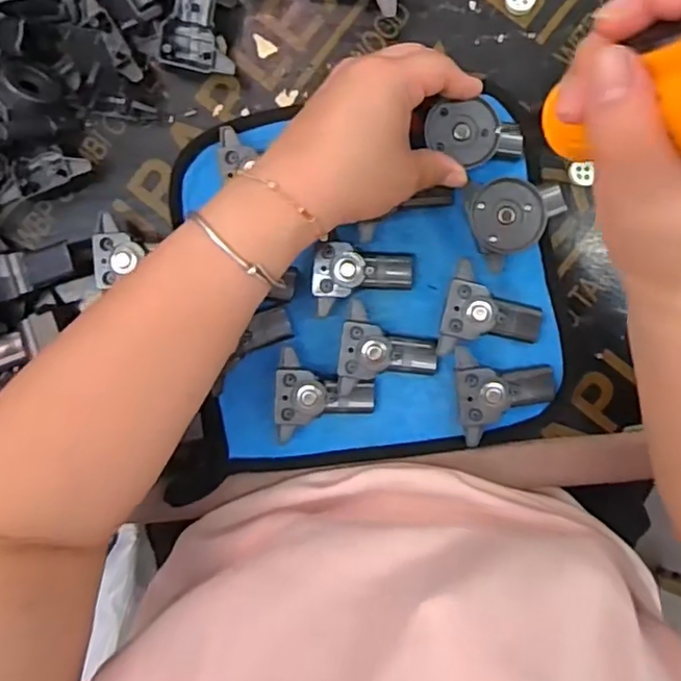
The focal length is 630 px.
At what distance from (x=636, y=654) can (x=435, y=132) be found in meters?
0.269

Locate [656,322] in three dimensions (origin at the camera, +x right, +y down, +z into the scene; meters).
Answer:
(0.125, -0.007, 0.242)

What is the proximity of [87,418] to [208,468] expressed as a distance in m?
0.126

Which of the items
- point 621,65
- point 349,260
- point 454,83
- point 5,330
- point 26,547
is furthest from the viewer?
point 5,330

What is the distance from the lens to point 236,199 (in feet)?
0.946

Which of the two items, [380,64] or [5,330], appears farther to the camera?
[5,330]

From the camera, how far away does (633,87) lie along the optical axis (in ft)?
0.529

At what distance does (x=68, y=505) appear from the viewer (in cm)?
29.7

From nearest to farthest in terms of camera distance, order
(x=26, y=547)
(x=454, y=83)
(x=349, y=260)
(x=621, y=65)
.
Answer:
1. (x=621, y=65)
2. (x=26, y=547)
3. (x=454, y=83)
4. (x=349, y=260)

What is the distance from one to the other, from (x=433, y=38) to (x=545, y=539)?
11.35 inches

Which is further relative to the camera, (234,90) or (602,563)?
(234,90)

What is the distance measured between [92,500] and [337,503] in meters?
0.133

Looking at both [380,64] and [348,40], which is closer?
[380,64]

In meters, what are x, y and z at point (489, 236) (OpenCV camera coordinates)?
(0.085, -0.059, 0.350)

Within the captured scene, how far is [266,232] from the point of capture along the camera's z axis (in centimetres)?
28.3

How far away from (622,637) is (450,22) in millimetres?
334

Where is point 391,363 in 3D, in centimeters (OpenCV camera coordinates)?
(3.1, 1.3, 37.7)

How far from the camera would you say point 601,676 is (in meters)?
0.244

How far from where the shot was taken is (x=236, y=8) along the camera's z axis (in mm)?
381

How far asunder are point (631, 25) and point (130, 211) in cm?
32.3

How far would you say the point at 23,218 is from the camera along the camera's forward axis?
413 millimetres

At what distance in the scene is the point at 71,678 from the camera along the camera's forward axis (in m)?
0.291

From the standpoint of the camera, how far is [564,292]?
37.5 centimetres
